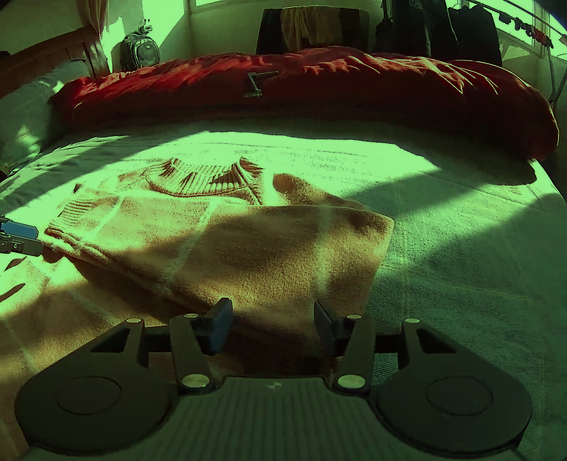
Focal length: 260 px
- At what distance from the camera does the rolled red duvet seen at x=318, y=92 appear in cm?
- Approximately 48.4 centimetres.
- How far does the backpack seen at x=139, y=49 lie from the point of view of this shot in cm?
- Approximately 122.4 centimetres.
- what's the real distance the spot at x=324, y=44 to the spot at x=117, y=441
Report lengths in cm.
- Approximately 167.4 centimetres.
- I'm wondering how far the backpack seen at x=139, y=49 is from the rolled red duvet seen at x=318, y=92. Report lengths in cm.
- Approximately 157.3 centimetres.
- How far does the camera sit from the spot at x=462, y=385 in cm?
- Approximately 4.6 centimetres.
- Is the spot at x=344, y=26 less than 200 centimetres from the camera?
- Yep.
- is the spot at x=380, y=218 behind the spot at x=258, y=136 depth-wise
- Nope.
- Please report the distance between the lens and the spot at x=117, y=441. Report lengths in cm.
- Approximately 3.4 centimetres.
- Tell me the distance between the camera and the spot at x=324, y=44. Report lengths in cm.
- Approximately 117.7 centimetres.
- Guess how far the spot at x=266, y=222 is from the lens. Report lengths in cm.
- Approximately 23.8 centimetres.
